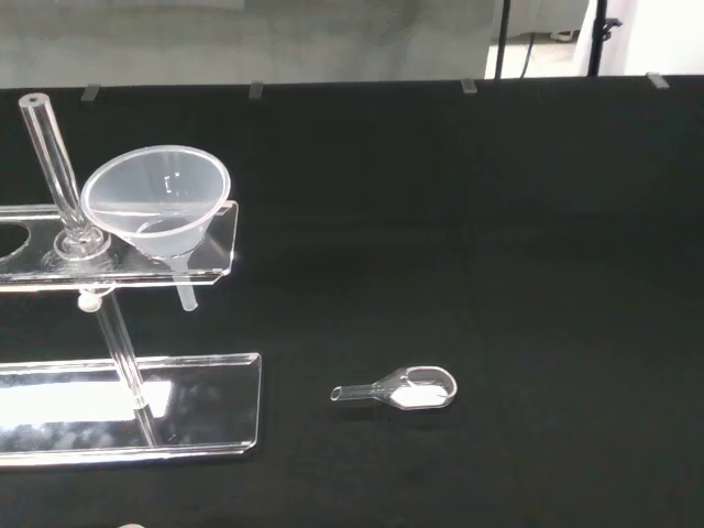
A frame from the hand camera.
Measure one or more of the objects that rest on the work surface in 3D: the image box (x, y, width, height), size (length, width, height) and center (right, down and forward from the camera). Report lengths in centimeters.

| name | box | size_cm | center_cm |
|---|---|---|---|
| clear glass scoop | [330, 366, 128, 44] | [10.4, 2.9, 2.1] | [3.6, 10.8, 56.5] |

